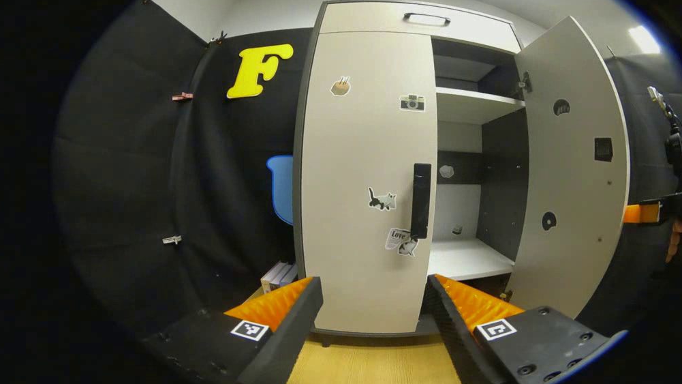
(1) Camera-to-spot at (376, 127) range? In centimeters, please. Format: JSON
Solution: {"answer_cm": 37.8}
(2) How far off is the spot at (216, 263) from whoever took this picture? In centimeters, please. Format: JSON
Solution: {"answer_cm": 86.8}
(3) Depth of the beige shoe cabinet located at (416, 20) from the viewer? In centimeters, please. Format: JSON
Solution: {"answer_cm": 33.5}
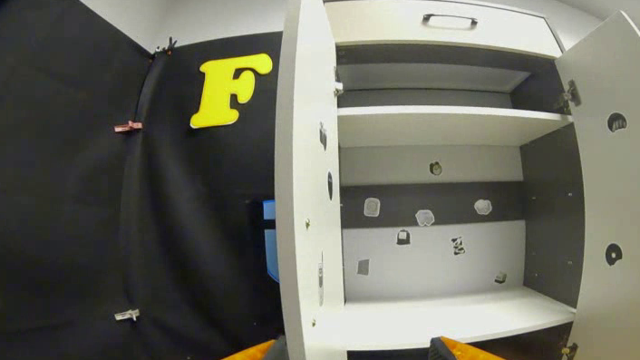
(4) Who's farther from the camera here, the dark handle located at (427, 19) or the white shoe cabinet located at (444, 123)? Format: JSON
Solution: {"answer": "white shoe cabinet"}
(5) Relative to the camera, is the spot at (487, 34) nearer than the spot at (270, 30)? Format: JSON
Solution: {"answer": true}
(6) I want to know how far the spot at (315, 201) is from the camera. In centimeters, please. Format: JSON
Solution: {"answer_cm": 26.8}
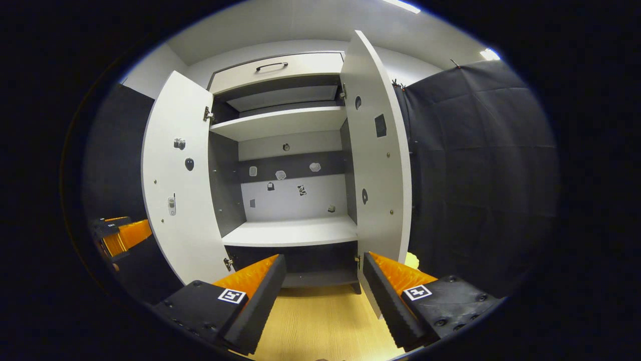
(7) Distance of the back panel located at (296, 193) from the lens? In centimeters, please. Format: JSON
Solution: {"answer_cm": 67.7}
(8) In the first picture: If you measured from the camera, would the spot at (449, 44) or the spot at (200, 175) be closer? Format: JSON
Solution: {"answer": "spot at (449, 44)"}
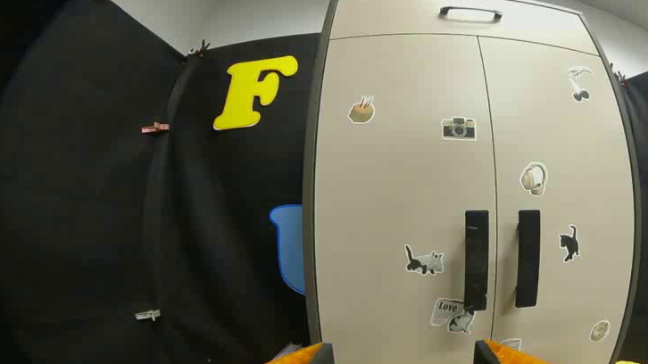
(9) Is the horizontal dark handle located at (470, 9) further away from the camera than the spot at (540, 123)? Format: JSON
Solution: {"answer": true}
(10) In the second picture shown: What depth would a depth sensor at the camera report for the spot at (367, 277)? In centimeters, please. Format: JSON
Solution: {"answer_cm": 66.3}
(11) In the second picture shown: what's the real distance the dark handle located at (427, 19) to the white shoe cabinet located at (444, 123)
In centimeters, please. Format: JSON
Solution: {"answer_cm": 22.9}
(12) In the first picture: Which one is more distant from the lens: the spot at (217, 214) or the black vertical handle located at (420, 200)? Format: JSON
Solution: {"answer": "spot at (217, 214)"}
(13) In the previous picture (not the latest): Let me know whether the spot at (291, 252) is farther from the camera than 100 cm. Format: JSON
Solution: {"answer": false}
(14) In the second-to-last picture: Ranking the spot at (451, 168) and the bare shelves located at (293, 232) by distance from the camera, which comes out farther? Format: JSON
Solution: {"answer": "spot at (451, 168)"}
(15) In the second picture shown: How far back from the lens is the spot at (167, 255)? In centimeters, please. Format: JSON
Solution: {"answer_cm": 78.0}
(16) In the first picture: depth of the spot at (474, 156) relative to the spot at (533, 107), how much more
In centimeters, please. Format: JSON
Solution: {"answer_cm": 31.9}
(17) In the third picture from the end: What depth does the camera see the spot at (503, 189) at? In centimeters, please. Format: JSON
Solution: {"answer_cm": 64.9}
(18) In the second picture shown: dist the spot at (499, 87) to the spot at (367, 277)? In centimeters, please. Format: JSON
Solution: {"answer_cm": 66.2}
